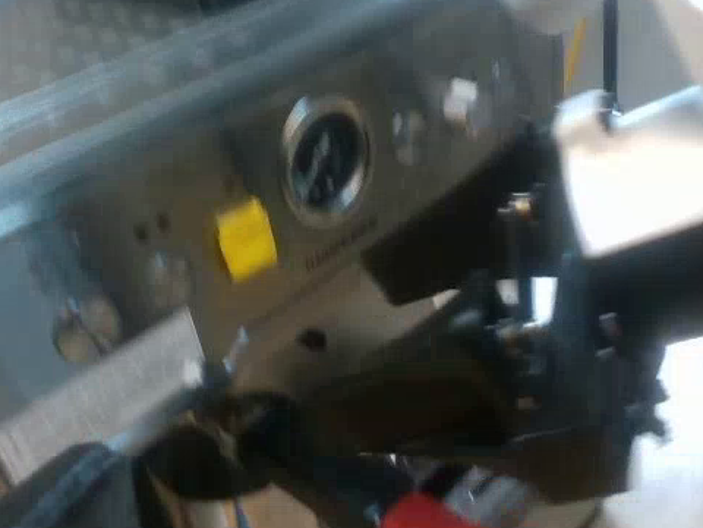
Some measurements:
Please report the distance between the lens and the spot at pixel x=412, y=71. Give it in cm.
Estimated at 33.5 cm.
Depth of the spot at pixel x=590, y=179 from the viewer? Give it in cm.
Maybe 22.7 cm.
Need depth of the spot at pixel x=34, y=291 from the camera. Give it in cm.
About 25.1 cm from the camera.
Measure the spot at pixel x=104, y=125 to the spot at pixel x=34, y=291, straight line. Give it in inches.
My estimate is 2.0 in.
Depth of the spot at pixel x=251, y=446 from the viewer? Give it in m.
0.334 m or so.
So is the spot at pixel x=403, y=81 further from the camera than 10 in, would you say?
Yes.
